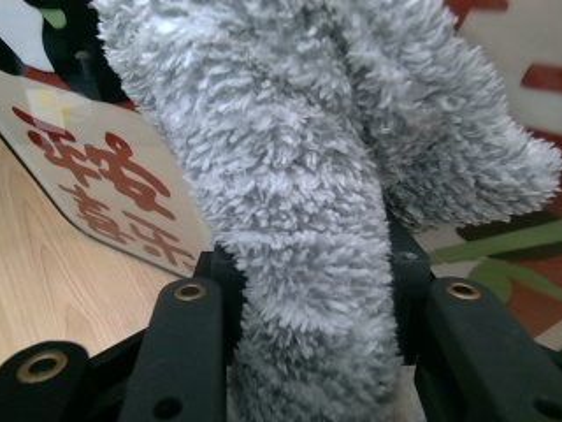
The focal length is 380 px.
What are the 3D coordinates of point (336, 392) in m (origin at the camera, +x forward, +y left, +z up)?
(0.072, -0.010, -0.035)

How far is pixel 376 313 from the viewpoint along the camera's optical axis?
0.074 m

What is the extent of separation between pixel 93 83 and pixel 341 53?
0.376ft

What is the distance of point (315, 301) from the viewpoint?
72 millimetres

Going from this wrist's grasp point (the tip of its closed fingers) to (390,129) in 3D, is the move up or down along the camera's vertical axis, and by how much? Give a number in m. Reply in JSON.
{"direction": "up", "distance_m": 0.025}

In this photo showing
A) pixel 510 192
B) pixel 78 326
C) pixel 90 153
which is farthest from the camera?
pixel 78 326

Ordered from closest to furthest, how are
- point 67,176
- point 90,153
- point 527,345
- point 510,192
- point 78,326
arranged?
point 527,345 → point 510,192 → point 90,153 → point 67,176 → point 78,326

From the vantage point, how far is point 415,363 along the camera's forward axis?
0.263 feet

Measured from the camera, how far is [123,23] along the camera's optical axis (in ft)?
0.234

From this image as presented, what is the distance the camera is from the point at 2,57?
158 millimetres

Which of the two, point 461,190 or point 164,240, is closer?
point 461,190

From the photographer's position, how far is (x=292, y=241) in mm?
72

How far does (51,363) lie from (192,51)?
0.057 m

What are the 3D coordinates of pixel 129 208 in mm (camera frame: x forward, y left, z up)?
(220, 89, 2)

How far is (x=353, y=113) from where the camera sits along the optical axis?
0.244 ft

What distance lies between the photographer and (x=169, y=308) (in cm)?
6.9

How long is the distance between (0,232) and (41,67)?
226 millimetres

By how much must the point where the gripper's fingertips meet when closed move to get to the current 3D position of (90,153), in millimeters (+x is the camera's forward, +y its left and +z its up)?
(78, 103, 37)

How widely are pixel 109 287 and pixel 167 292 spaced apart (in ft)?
0.763

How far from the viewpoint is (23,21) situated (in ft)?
0.447

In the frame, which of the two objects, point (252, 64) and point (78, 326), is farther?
point (78, 326)

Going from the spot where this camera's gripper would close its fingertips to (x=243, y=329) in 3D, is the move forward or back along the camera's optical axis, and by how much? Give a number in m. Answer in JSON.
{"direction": "back", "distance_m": 0.034}

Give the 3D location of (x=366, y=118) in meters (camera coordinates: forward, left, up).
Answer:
(0.076, -0.017, 0.018)

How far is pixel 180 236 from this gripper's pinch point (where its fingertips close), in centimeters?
12.5

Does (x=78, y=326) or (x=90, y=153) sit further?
(x=78, y=326)

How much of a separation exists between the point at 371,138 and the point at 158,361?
0.057 metres

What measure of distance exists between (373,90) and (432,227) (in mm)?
41
